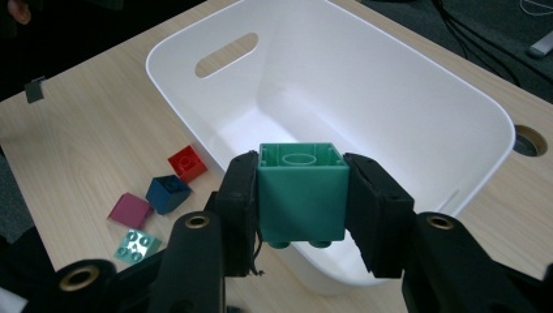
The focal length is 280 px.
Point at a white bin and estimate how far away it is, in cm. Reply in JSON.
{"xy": [330, 84], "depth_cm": 34.0}
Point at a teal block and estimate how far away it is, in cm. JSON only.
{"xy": [301, 168], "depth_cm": 9.0}
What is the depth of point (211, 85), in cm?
32.0
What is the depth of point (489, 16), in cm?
149.2
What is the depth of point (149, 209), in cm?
32.5
